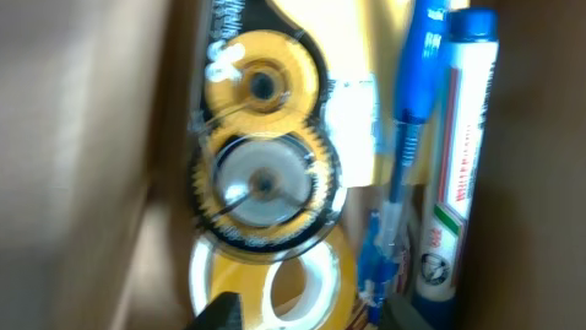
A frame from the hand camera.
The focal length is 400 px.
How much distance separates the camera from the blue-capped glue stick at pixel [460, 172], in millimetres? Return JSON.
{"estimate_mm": 121}

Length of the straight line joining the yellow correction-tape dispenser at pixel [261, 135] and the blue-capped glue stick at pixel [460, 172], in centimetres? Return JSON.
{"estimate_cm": 6.2}

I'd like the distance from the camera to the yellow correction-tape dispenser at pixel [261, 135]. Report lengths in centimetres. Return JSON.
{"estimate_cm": 10.6}

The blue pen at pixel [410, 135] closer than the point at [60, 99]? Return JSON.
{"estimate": false}

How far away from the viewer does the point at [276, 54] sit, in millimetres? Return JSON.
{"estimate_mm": 105}

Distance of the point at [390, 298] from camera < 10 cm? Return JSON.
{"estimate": true}

